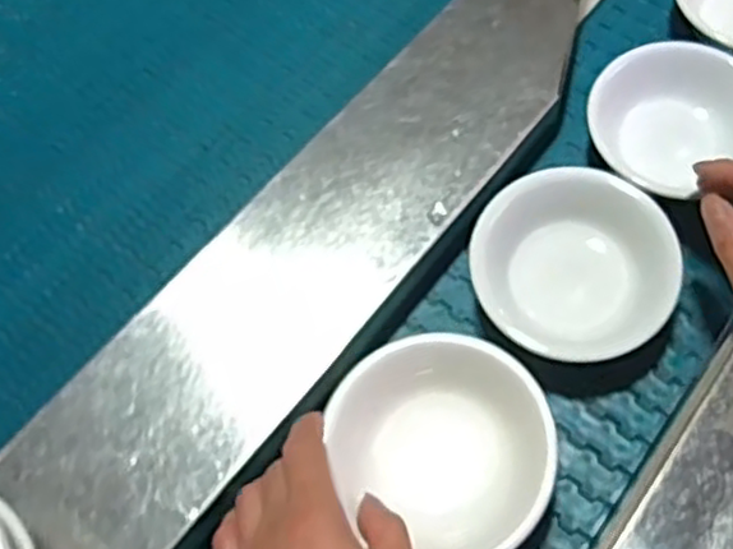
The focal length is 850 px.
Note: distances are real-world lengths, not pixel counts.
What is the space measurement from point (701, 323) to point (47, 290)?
0.383 m

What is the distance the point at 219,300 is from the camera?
1.541 feet

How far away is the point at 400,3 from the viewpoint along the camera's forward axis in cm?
60.1

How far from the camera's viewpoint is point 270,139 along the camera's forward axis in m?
0.563

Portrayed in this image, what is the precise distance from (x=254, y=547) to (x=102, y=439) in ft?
0.366

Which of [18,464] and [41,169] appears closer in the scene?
[18,464]

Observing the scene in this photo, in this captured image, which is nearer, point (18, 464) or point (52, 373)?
point (18, 464)

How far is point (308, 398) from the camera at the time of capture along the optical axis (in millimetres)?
450

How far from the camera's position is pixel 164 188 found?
0.556 m

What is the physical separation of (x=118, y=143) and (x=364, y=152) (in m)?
0.176

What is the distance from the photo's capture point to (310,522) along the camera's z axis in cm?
36.7

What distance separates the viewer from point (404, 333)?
1.640 ft

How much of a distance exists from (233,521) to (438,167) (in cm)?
21.4

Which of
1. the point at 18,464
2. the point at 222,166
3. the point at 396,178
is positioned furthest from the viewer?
the point at 222,166

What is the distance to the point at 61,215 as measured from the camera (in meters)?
0.557

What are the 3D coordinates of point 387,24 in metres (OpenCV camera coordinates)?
(0.014, -0.177, 0.595)

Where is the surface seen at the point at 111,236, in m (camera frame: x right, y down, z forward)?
(-0.153, -0.025, 0.546)

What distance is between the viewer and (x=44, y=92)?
596 mm

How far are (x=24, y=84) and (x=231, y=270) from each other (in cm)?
23.8

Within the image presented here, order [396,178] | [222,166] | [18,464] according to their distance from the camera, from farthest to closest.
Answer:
[222,166] > [396,178] > [18,464]

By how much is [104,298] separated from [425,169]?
203mm

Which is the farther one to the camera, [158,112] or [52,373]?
[158,112]

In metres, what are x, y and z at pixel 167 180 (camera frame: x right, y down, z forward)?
(-0.124, -0.060, 0.557)
